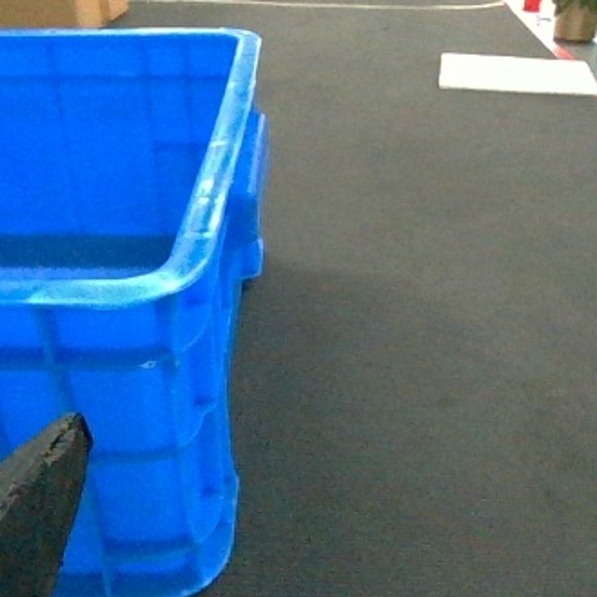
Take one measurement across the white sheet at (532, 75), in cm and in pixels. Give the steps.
Actual size ~ 21.5 cm
Edges: (439, 70), (593, 79)
Size in the image = sqrt((593 - 439)**2 + (79 - 70)**2) = 154 px
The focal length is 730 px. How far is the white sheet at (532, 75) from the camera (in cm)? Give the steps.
Distance = focal length * actual size / size in the image = 730 * 21.5 / 154 = 101.9 cm
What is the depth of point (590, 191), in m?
0.716
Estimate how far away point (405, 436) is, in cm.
41.1
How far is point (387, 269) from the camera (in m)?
0.575
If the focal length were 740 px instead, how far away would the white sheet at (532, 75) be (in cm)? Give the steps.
Distance = focal length * actual size / size in the image = 740 * 21.5 / 154 = 103.3 cm
